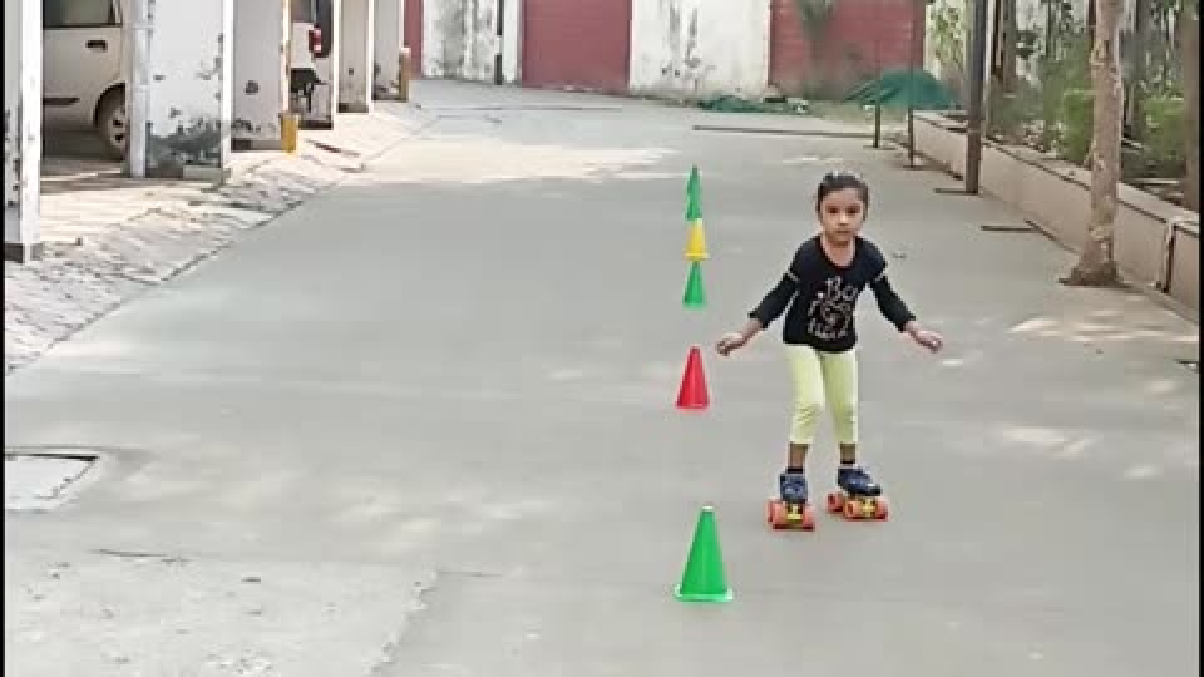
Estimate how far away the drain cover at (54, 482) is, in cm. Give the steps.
Edges: (5, 459), (98, 459)
True span ≈ 32.0 cm
Span in pixels = 98 − 5 = 93 px
Focal length ≈ 2210 px
Depth = focal length × true span ÷ span in pixels = 2210 × 32.0 ÷ 93 = 760.4 cm
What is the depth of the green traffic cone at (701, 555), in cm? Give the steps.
Edges: (704, 506), (704, 602)
True span ≈ 27.5 cm
Span in pixels = 602 − 506 = 96 px
Depth = focal length × true span ÷ span in pixels = 2210 × 27.5 ÷ 96 = 633.1 cm
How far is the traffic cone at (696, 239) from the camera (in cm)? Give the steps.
Edges: (698, 218), (698, 260)
True span ≈ 26.2 cm
Span in pixels = 260 − 218 = 42 px
Depth = focal length × true span ÷ span in pixels = 2210 × 26.2 ÷ 42 = 1378.6 cm
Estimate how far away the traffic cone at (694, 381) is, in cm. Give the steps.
Edges: (698, 346), (683, 409)
True span ≈ 27.4 cm
Span in pixels = √((698 − 683)² + (409 − 346)²) = 65 px
Depth = focal length × true span ÷ span in pixels = 2210 × 27.4 ÷ 65 = 931.6 cm
